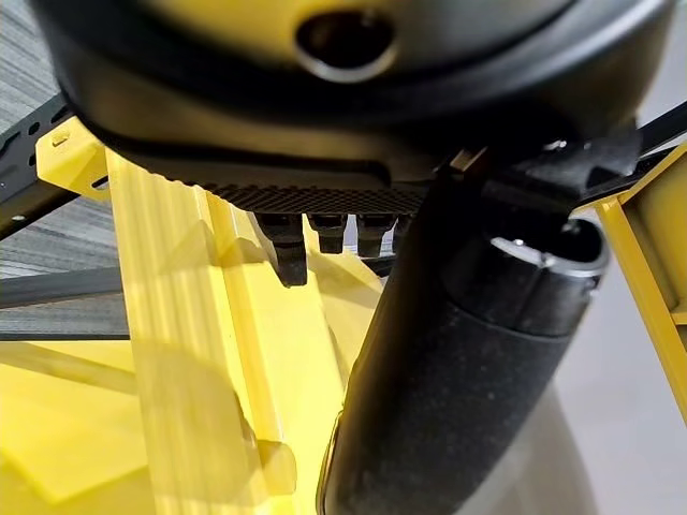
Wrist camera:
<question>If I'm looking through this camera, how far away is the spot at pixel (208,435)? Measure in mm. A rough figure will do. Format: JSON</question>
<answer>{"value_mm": 139}</answer>
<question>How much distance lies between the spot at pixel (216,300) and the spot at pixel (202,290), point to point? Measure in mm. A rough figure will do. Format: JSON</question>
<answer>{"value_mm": 8}</answer>
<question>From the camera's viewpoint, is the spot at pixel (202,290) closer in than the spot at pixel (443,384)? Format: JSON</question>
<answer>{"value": false}</answer>
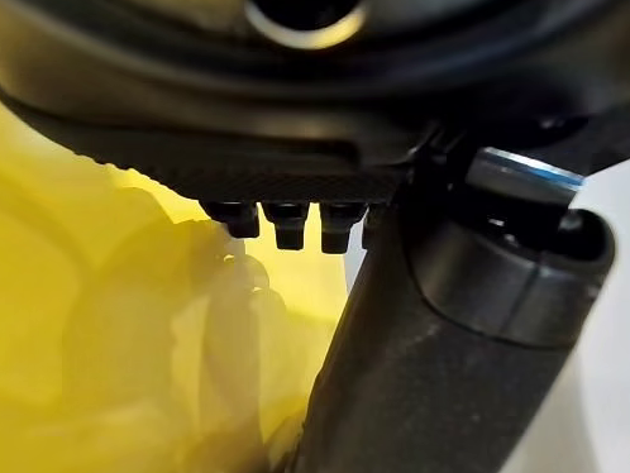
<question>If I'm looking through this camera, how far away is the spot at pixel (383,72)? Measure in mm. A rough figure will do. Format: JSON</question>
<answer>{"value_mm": 45}</answer>
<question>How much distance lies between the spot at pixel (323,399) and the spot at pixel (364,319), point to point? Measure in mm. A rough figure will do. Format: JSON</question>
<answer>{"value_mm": 21}</answer>
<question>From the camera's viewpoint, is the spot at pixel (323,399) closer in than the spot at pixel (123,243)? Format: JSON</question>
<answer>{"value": true}</answer>
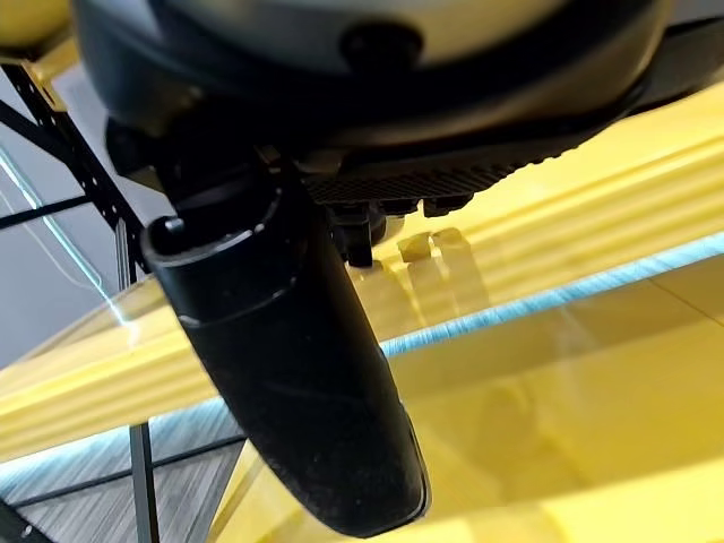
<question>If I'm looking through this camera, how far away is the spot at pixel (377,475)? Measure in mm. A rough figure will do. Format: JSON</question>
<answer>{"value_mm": 80}</answer>
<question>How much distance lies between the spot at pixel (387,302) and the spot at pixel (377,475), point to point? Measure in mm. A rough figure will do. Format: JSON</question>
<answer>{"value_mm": 110}</answer>
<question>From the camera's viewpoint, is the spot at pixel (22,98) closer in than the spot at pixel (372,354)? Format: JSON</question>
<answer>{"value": false}</answer>
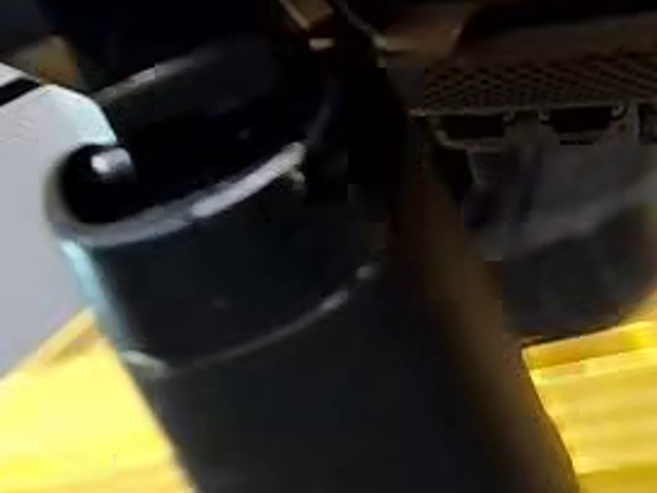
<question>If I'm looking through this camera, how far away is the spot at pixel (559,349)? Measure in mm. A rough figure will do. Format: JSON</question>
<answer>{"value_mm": 237}</answer>
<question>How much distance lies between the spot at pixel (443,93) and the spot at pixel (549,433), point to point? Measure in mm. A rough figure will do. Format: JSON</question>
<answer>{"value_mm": 35}</answer>
